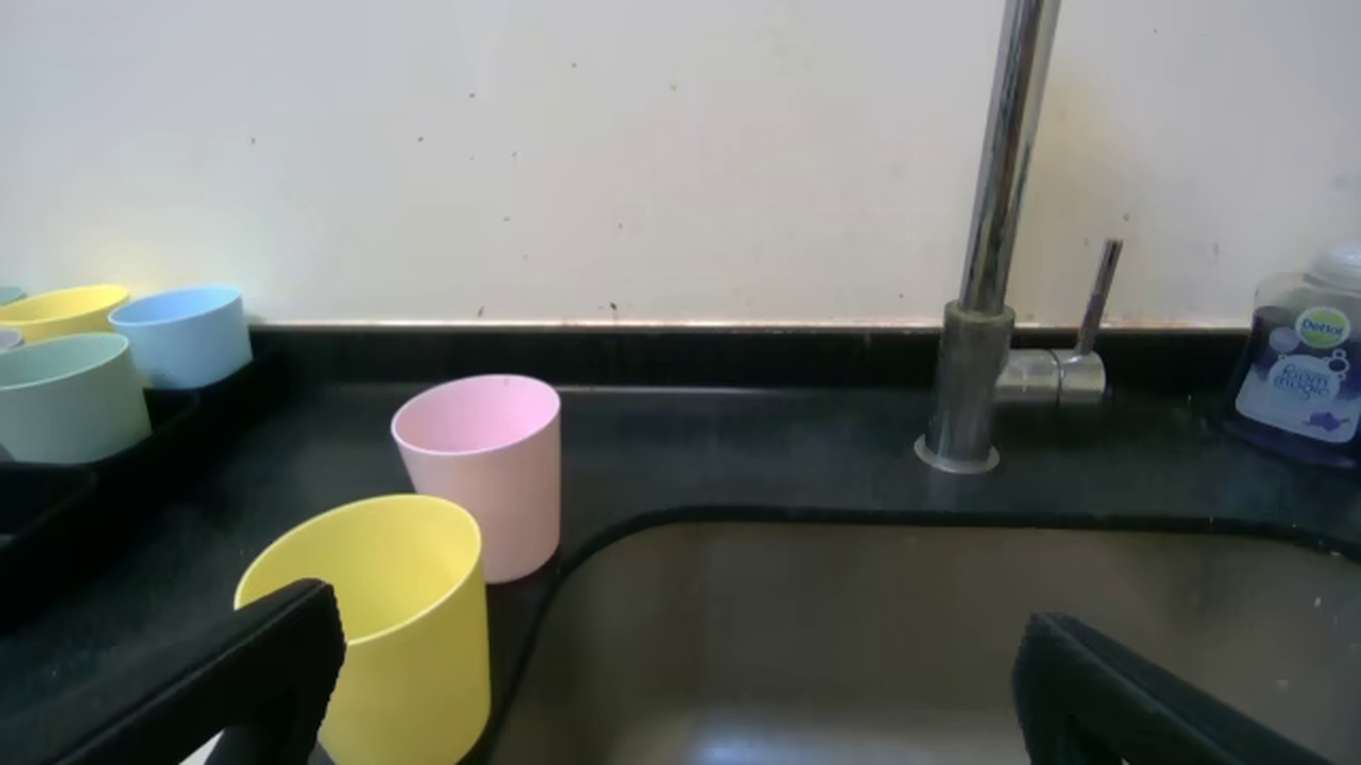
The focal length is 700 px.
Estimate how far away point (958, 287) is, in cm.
47.3
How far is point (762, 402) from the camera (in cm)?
48.3
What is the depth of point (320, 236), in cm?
49.6
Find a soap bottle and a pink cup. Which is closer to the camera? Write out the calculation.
Soap bottle: at (1302, 362), depth ≈ 40.1 cm
Pink cup: at (485, 468), depth ≈ 30.0 cm
Compare the depths: 30.0 < 40.1
Answer: pink cup
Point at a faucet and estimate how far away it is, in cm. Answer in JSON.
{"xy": [989, 236], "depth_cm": 36.5}
